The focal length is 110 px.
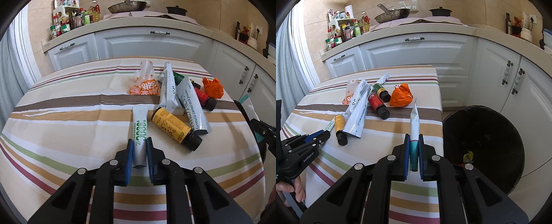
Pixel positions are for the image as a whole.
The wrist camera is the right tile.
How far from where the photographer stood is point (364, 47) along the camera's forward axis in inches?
22.68

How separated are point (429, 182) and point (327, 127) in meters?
0.23

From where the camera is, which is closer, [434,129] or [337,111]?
[434,129]

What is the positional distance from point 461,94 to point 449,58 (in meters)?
0.34

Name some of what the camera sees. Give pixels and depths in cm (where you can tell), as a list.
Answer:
- yellow bottle (339,123): 16.8 cm
- black-lined trash bin (491,131): 28.7 cm
- crumpled orange bag (401,97): 18.7 cm
- white-and-teal sachet (414,120): 12.2 cm
- green bottle (380,90): 23.1 cm
- pan (393,14)

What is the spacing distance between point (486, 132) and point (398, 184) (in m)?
0.33

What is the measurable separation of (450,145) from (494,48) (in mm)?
524

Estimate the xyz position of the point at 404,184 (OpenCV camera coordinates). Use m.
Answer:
(-0.012, 0.090, 0.108)

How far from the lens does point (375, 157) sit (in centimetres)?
13.8

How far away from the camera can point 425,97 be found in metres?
0.23

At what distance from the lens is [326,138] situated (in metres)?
0.15

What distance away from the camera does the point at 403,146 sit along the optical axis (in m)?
0.10

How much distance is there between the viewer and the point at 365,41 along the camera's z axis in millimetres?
536

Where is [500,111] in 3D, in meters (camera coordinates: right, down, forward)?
(0.430, 0.001, 0.400)

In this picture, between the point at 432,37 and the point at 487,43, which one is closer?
the point at 487,43

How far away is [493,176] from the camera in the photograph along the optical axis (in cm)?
22.5

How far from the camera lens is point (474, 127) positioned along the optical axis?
1.043ft

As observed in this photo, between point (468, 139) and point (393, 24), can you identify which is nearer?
point (468, 139)
